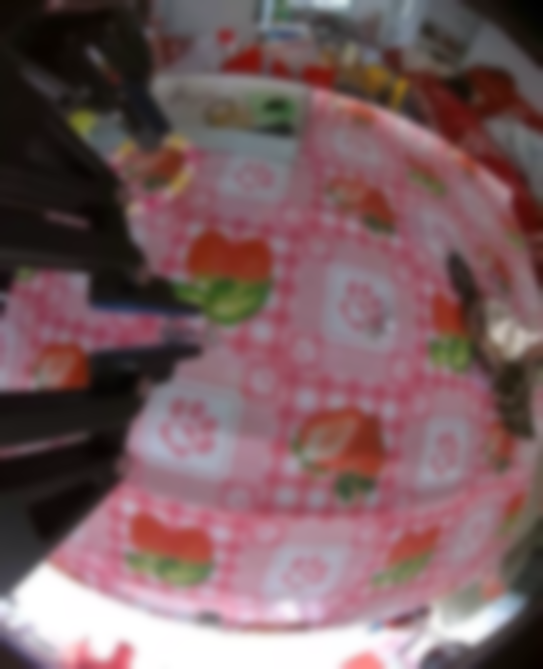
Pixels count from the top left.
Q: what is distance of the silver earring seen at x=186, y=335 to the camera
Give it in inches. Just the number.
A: 5.0
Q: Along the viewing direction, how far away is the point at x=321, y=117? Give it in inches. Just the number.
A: 11.7
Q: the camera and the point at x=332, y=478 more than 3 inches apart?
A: yes
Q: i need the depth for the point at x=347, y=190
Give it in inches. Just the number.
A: 9.9
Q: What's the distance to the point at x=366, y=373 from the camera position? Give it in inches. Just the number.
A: 7.9
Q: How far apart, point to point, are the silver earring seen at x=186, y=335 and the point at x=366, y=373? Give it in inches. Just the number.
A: 6.0
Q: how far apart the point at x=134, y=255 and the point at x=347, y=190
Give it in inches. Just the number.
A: 10.4
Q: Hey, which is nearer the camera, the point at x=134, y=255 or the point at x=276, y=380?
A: point at x=134, y=255
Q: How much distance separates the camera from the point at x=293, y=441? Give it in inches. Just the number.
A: 7.2
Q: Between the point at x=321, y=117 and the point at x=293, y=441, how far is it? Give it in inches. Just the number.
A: 17.4
